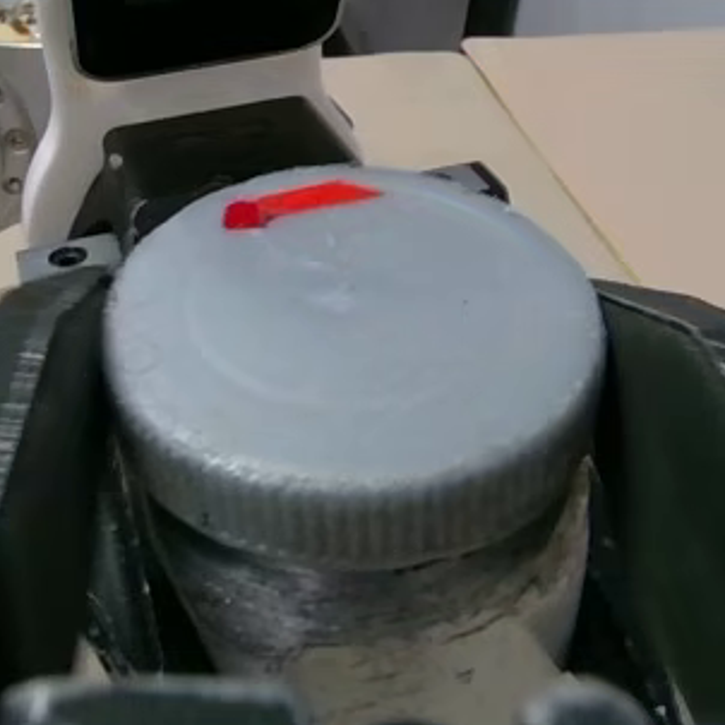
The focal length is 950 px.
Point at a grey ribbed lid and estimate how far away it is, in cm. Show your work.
Pixel: (356, 385)
Edges: (109, 368), (598, 368)
Size in pixels = 598 - 109 = 489 px
Real size ≈ 4.2 cm
Distance from the camera = focal length · real size / size in pixels = 950 · 4.2 / 489 = 8.2 cm
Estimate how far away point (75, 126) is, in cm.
14.8
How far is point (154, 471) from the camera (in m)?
0.079
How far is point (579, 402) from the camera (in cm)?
7.9
